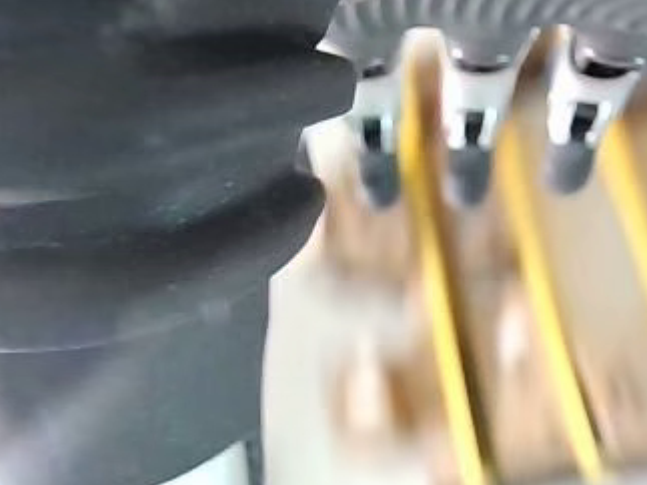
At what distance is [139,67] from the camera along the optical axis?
0.068 meters

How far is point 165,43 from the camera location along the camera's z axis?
0.069 meters

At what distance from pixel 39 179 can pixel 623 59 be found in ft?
0.348

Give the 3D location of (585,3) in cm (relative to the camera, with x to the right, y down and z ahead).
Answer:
(4.2, -3.8, 9.5)

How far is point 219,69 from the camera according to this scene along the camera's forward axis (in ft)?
0.244

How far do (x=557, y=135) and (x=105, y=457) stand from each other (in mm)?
124

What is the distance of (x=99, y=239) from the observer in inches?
3.25

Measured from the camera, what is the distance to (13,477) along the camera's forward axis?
0.295 ft

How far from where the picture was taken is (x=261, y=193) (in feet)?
0.305

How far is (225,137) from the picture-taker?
3.13 inches

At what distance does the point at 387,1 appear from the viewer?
0.322 ft

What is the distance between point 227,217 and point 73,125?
2.7cm

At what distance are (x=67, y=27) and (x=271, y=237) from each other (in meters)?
0.042

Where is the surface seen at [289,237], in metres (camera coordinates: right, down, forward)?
(-0.005, -0.001, 0.096)

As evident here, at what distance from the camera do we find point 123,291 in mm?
79

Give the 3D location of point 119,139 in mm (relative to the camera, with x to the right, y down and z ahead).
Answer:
(-23, -12, 72)
